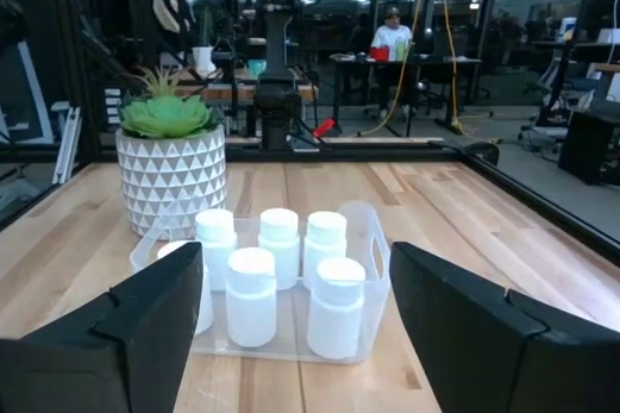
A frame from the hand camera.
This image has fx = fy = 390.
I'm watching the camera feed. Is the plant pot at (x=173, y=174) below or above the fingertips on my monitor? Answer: Above.
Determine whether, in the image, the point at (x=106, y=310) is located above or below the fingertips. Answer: Below.
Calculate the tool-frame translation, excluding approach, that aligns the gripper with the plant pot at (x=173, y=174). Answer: 12.0cm left and 7.1cm down.
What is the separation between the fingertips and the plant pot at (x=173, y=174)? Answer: Roughly 35.1cm.
